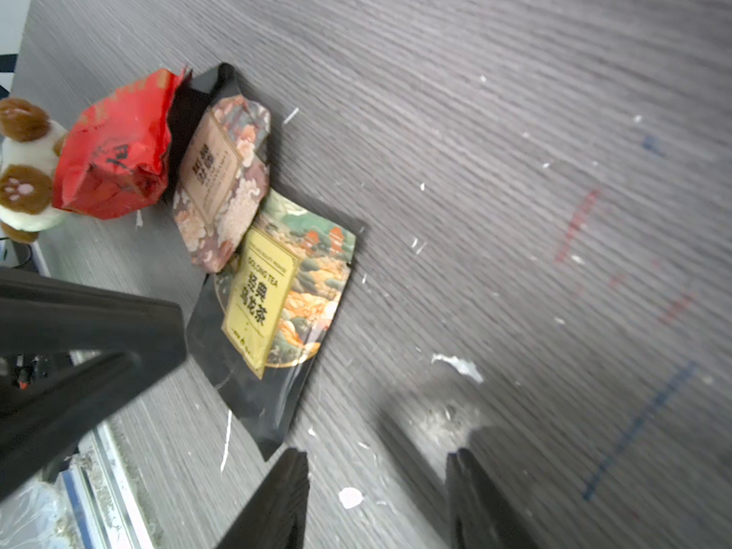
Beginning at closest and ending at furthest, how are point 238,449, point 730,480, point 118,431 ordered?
point 730,480 → point 238,449 → point 118,431

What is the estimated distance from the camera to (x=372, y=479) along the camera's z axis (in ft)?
0.37

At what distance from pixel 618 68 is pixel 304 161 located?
0.330ft

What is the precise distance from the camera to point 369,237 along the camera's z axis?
0.380ft

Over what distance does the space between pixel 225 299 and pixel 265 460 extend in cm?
6.4

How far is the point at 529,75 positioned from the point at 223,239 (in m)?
0.12

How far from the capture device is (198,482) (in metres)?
0.17

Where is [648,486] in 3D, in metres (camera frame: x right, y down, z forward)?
(0.063, 0.044, 0.073)

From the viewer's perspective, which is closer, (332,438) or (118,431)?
(332,438)

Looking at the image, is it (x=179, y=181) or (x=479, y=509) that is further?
(x=179, y=181)

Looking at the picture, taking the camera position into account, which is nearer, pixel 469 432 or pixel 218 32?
pixel 469 432

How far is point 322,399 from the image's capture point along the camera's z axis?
12.5 cm

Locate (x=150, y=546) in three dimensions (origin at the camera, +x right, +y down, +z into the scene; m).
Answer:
(-0.111, 0.132, 0.185)

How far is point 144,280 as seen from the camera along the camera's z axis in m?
0.20

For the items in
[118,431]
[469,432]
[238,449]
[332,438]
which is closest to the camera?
[469,432]

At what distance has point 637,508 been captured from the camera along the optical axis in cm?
7.4

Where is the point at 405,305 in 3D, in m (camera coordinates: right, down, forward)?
(0.013, 0.009, 0.107)

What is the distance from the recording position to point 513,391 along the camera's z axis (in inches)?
3.50

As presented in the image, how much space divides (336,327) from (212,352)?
7.1cm

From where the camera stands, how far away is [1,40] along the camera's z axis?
0.39 m

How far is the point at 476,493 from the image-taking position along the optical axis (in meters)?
0.08

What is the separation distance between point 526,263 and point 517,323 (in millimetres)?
15

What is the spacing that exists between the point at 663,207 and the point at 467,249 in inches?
1.77
